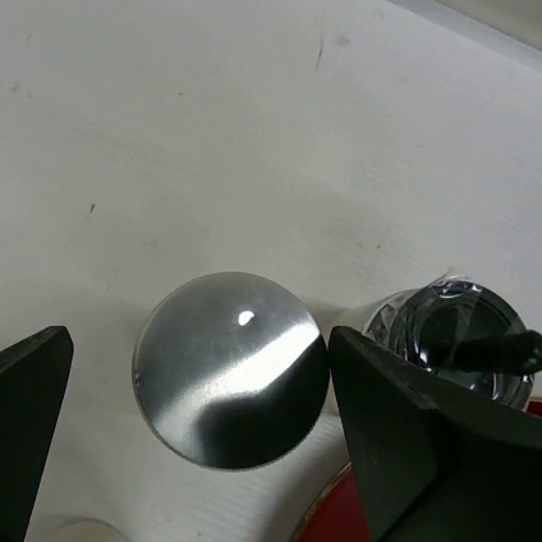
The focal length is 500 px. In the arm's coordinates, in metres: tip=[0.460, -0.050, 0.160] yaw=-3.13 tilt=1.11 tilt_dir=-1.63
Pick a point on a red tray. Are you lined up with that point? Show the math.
Red tray: pixel (330, 541)
Spot straight below the gripper: (198, 338)
Gap right in the image ≈ 0.089 m
Gap up in the image ≈ -0.096 m
Image right, in the arm's axes = (cos(yaw), sin(yaw)) = (cos(-3.13), sin(-3.13)) = (-1.000, -0.012)
Image up, in the arm's axes = (-sin(yaw), cos(yaw)) = (0.012, -1.000)
Move = gap right * image right + gap up * image up = 0.089 * (-1.000, -0.012) + (-0.096) * (0.012, -1.000) = (-0.090, 0.095) m
Target = tip + move = (0.460, -0.050) + (-0.090, 0.095) = (0.370, 0.045) m
Distance to move = sqrt((-0.090)^2 + 0.095^2) = 0.131 m
Lined up (within 0.02 m)? 0.131 >= 0.02, so no
